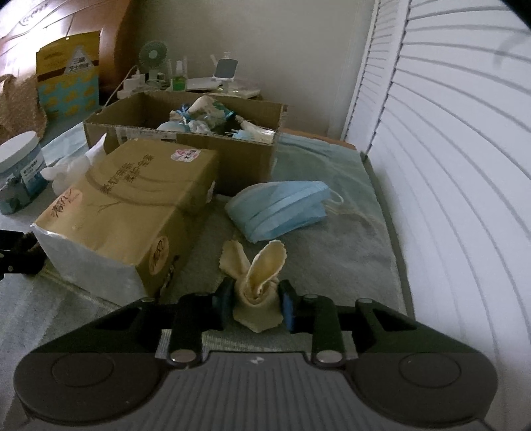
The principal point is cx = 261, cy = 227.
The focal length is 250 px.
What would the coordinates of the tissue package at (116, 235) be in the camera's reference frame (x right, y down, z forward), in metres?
(-0.076, 0.004, 0.119)
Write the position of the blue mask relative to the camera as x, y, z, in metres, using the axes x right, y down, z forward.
(0.008, -0.013, 0.193)
